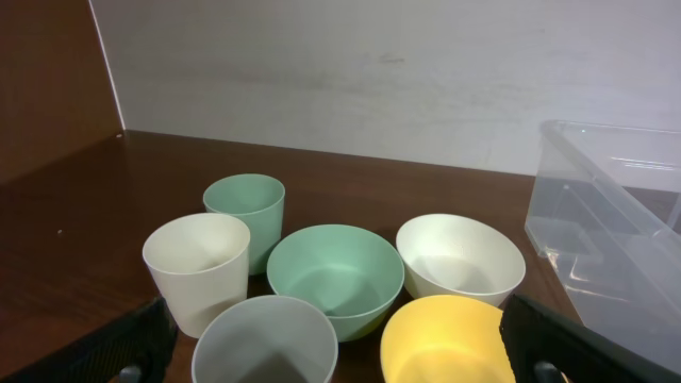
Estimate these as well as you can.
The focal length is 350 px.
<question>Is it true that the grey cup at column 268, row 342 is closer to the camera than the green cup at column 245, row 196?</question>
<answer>Yes</answer>
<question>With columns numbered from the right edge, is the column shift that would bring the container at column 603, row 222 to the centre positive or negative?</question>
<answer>Positive</answer>
